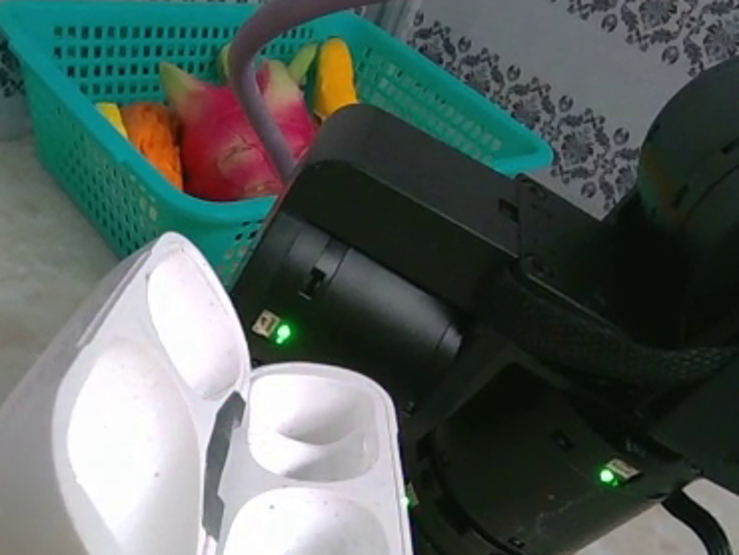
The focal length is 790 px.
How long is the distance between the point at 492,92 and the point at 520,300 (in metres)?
0.658

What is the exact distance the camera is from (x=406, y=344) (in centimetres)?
18.0

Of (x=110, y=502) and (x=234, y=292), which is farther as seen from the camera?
(x=234, y=292)

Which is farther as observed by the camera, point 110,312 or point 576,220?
point 576,220

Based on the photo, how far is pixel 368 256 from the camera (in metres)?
0.179

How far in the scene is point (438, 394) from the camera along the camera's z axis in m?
0.185

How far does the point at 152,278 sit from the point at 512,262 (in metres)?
0.102

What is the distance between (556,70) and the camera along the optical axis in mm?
753

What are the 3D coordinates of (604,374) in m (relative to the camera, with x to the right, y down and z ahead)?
(0.049, 0.021, 0.170)

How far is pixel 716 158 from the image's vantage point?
16.6 centimetres

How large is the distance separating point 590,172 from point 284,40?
0.993 ft

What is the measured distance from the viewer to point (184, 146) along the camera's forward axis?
542mm

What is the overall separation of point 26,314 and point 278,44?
35.4 cm

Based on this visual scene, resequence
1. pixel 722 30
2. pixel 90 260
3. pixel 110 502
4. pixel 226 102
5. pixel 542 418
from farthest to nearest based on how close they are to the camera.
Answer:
1. pixel 722 30
2. pixel 226 102
3. pixel 90 260
4. pixel 542 418
5. pixel 110 502

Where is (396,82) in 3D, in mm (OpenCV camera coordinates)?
(22, -168, 703)

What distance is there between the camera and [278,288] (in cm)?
17.6

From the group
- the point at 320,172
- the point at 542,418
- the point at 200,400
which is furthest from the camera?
the point at 542,418

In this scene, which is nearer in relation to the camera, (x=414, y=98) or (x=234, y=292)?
(x=234, y=292)

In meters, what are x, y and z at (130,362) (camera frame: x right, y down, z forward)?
(-0.023, 0.008, 0.072)

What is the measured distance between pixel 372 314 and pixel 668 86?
0.598 metres

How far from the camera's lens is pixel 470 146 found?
26.09 inches

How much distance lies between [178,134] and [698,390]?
1.491 ft

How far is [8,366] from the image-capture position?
40.2cm
